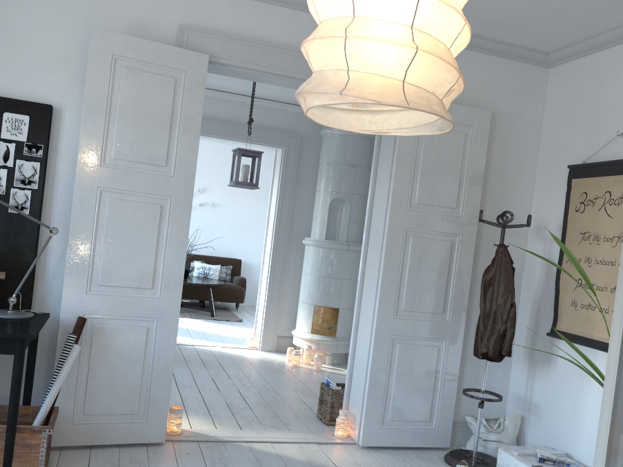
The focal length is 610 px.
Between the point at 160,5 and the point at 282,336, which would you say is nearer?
the point at 160,5

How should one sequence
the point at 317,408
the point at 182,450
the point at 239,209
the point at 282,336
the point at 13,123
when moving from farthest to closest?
the point at 239,209 → the point at 282,336 → the point at 317,408 → the point at 182,450 → the point at 13,123

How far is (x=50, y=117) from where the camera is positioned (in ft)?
11.2

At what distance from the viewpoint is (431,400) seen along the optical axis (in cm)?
414

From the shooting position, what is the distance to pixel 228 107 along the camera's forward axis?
267 inches

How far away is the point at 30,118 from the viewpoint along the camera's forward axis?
3.37m

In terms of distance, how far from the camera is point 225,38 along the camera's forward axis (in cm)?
370

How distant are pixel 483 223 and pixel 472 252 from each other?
252 millimetres

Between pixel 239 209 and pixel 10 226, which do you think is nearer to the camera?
pixel 10 226

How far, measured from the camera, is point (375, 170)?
4.36 metres

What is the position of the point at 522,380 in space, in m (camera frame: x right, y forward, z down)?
(1.48, 4.29, 1.03)

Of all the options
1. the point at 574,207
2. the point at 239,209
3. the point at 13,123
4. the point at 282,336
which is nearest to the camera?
the point at 13,123

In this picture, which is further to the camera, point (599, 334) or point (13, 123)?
point (599, 334)

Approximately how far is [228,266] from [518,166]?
6796 millimetres

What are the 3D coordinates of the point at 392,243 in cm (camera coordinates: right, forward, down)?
(53, 402, 6)

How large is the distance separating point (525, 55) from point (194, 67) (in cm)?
229

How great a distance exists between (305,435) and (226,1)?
9.29ft

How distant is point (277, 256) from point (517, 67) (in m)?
3.48

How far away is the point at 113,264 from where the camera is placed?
3.44m

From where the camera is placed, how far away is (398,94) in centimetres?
111

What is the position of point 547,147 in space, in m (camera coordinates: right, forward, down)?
(1.66, 4.36, -0.60)

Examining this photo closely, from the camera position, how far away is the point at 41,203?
3398 millimetres

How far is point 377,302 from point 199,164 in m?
7.24
